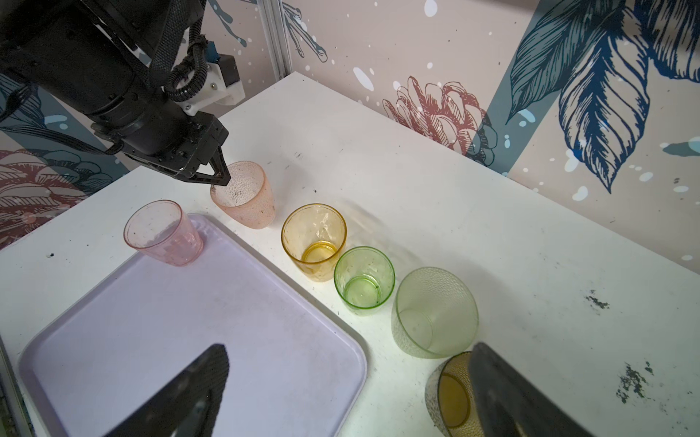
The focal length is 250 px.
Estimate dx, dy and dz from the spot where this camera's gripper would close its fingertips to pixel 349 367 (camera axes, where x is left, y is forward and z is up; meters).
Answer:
(-0.001, 0.215, -0.131)

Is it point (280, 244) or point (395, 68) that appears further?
point (395, 68)

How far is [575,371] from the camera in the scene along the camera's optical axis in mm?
307

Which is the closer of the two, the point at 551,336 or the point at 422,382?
the point at 422,382

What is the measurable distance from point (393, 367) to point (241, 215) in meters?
0.268

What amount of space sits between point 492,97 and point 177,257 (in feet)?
1.852

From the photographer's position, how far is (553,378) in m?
0.304

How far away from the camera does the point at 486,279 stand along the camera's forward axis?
1.216ft

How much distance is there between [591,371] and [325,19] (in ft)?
2.411

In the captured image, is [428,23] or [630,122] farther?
[428,23]

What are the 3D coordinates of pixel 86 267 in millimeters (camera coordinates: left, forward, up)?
(414, 386, -79)

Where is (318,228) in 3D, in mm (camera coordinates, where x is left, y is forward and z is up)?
(46, 375, -20)

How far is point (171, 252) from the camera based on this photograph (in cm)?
34.0

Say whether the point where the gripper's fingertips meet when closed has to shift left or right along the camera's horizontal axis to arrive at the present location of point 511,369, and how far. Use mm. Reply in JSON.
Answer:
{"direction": "right", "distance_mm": 52}

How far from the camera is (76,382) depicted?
11.96 inches

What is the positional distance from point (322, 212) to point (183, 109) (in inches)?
7.44

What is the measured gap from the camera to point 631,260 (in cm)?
38.4

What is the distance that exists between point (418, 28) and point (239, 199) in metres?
0.417

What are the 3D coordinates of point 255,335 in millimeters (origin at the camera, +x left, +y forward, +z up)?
(126, 330, -153)

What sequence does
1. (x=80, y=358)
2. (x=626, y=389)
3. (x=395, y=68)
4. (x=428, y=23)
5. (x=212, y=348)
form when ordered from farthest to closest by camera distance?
(x=395, y=68) > (x=428, y=23) > (x=80, y=358) > (x=626, y=389) > (x=212, y=348)

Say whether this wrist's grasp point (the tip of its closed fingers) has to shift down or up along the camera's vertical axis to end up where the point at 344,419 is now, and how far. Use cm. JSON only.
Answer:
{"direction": "down", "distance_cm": 16.6}

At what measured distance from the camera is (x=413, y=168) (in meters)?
0.491

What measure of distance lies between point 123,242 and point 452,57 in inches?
25.06

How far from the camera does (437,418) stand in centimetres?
22.3

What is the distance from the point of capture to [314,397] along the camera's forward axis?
294mm

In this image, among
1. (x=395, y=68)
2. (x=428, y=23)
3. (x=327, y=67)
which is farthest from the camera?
(x=327, y=67)

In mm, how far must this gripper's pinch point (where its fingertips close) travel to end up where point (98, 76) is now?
246
